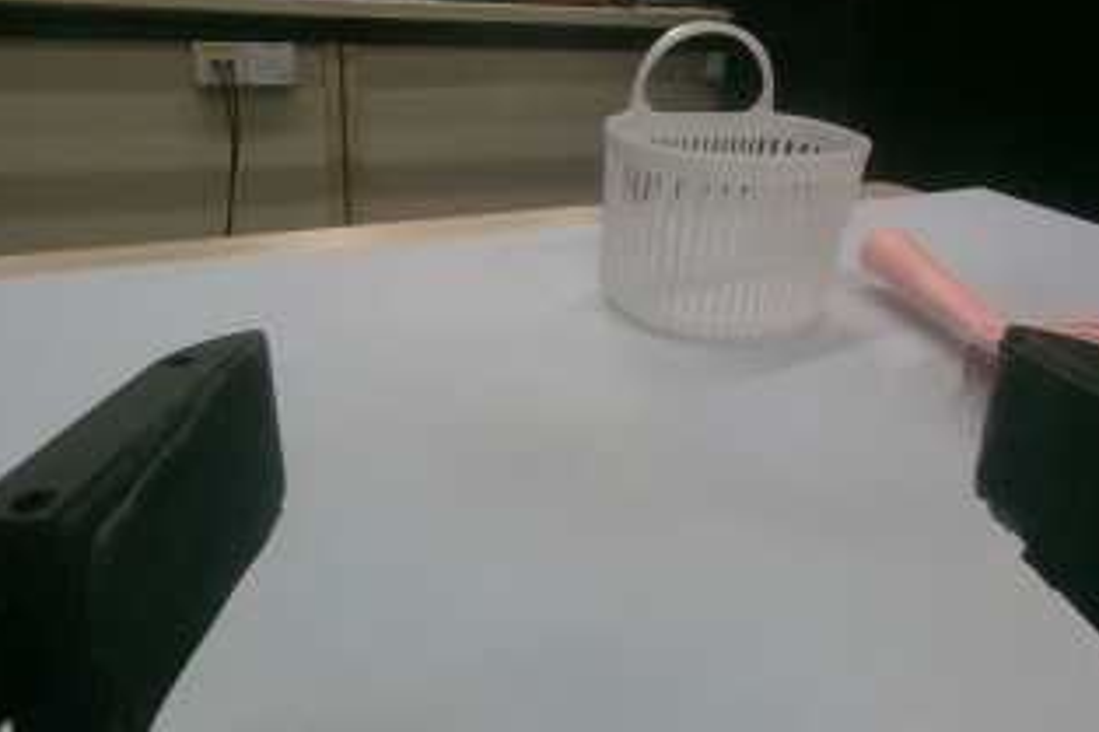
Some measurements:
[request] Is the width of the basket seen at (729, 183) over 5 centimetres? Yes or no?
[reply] Yes.
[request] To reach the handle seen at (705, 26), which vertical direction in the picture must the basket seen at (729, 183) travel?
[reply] Up.
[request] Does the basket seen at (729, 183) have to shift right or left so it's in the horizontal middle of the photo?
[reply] Left.
